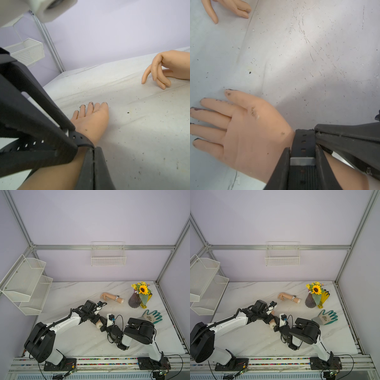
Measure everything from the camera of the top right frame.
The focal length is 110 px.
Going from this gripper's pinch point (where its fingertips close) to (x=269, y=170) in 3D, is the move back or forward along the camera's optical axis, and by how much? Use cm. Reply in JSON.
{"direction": "forward", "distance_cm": 1.8}

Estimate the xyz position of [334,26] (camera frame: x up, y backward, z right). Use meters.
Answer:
(0.128, -0.198, 0.098)

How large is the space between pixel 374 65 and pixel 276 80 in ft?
0.62

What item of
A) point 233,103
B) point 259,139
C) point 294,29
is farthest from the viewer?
point 294,29

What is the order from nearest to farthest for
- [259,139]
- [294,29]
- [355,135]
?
[355,135] → [259,139] → [294,29]

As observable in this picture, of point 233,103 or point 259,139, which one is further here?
point 233,103

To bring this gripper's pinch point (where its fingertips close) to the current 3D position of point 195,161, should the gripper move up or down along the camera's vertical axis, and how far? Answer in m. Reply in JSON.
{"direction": "down", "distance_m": 0.044}

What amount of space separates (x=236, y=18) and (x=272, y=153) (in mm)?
227

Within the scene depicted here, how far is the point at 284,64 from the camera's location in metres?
0.20

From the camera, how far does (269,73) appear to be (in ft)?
0.64

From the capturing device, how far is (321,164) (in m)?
0.07

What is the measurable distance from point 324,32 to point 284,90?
0.433 feet

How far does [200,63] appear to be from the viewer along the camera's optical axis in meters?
0.21

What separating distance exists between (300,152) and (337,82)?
14.1 cm

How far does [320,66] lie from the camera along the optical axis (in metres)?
0.19

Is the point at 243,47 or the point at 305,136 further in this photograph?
the point at 243,47

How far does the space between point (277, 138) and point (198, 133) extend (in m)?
0.13

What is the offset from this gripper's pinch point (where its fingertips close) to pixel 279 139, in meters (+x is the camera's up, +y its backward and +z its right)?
(0.007, -0.017, -0.022)

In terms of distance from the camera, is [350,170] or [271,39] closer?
[350,170]

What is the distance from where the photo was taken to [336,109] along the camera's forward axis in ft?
0.57

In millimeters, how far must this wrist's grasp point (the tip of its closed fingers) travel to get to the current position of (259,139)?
52

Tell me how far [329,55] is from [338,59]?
0.058 feet

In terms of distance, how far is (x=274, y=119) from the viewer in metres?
0.12

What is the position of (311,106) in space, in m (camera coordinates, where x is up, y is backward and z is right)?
(-0.019, -0.180, 0.047)

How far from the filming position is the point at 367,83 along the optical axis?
6.93 inches

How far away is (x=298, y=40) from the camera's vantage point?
19.9cm

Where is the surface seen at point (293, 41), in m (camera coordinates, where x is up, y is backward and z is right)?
(0.093, -0.200, 0.016)
